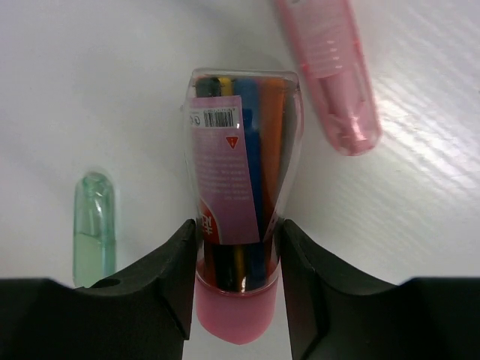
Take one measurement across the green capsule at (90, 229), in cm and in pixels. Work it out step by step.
Physical size ≈ 2.5 cm
Endpoints: (73, 229), (115, 229)
Size in the image = 115 − 73 = 42 px
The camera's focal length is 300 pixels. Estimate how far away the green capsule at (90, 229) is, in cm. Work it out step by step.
Depth = focal length × physical size / size in the image = 300 × 2.5 / 42 = 17.9 cm
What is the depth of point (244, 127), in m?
0.107
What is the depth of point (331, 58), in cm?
12.0
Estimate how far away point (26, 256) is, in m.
0.216
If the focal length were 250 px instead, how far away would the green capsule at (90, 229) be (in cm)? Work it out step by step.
Depth = focal length × physical size / size in the image = 250 × 2.5 / 42 = 14.9 cm
